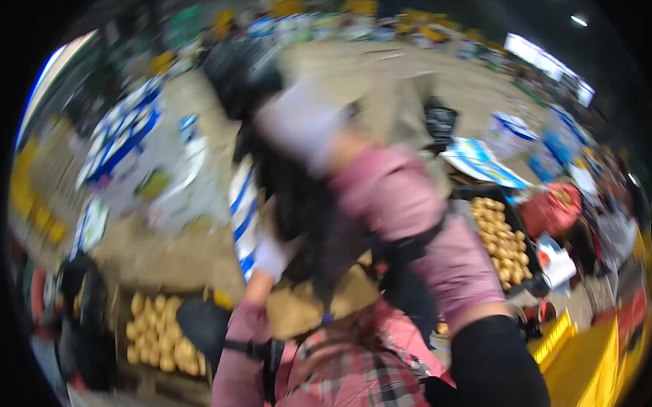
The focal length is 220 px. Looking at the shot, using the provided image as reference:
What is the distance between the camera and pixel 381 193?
0.202m

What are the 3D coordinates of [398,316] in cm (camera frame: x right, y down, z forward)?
(16.6, 25.8, 43.1)

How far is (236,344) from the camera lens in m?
0.300

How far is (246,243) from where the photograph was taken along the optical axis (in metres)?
0.594

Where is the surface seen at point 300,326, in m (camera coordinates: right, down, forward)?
(-0.058, 0.266, 0.415)

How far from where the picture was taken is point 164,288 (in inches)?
26.07

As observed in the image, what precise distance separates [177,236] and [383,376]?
111.2cm

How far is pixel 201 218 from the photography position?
95.3cm

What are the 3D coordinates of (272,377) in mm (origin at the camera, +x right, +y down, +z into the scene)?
(-119, 357, 331)

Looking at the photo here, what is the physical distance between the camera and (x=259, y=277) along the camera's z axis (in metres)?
0.388

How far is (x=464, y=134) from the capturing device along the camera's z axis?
1588 mm

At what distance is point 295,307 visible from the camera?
458 mm

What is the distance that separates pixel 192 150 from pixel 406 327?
1153mm

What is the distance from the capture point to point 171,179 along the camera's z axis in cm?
72.7

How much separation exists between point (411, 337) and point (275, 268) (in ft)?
1.153
